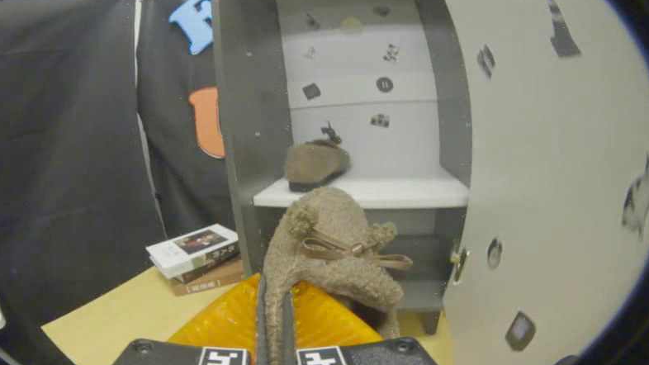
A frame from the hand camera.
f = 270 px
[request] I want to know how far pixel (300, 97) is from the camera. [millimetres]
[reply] Approximately 620 mm
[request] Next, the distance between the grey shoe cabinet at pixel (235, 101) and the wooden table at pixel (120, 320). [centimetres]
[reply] Approximately 65.7 cm
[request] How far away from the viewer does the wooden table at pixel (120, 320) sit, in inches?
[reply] Approximately 16.7 in
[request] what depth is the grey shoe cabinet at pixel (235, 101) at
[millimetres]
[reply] Approximately 372 mm
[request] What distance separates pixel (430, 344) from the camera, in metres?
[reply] Approximately 0.396 m
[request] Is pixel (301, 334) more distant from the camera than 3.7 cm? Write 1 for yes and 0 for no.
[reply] 1
